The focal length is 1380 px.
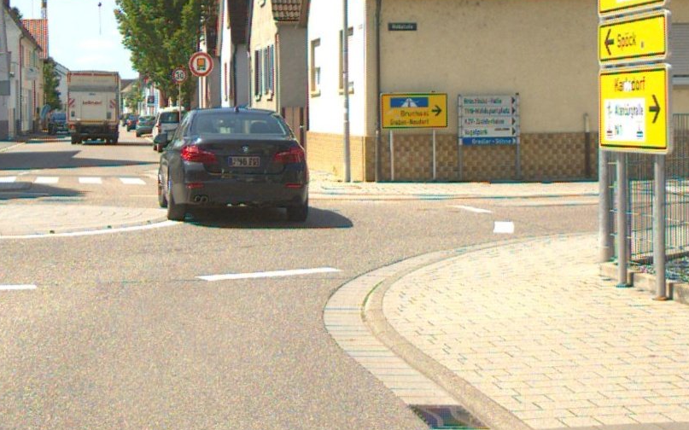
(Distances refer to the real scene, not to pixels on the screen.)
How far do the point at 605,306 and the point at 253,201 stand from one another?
24.2 ft

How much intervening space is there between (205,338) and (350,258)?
520 cm

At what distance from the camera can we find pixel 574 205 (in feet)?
70.3

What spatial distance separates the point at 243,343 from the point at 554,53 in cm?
2091

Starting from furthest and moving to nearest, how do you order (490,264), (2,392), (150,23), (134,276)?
1. (150,23)
2. (490,264)
3. (134,276)
4. (2,392)

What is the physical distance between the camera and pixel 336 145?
31985mm

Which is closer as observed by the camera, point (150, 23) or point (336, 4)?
point (336, 4)

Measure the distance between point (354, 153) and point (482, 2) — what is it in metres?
4.12

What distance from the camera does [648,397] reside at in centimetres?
755

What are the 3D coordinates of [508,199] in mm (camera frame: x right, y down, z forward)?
(2753, -258, 23589)

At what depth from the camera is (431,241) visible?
1597 cm

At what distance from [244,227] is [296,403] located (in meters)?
10.1

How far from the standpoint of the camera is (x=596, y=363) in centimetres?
841

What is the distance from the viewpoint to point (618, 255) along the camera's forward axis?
1251 centimetres

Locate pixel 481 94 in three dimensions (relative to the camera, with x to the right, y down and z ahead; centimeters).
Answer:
(283, -237, 2867)

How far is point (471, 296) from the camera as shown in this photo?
445 inches

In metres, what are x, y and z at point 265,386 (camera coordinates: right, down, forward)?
(-0.44, 0.91, 7.74)

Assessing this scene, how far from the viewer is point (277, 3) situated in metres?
42.1

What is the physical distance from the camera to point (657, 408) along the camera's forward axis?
23.9ft

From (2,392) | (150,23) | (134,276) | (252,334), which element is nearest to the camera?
(2,392)

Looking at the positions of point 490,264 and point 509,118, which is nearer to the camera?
point 490,264

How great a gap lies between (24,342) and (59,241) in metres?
6.61

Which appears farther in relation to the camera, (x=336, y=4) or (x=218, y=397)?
(x=336, y=4)
